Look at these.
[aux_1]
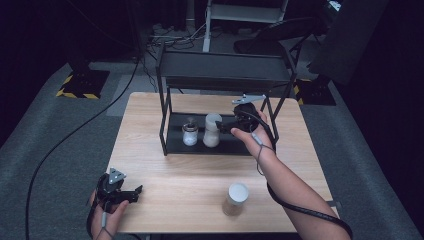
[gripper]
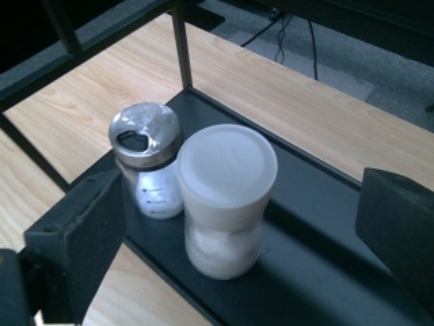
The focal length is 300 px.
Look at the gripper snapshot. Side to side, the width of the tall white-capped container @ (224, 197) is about 4.6 centimeters.
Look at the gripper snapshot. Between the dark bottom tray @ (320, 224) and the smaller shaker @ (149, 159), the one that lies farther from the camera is the dark bottom tray.
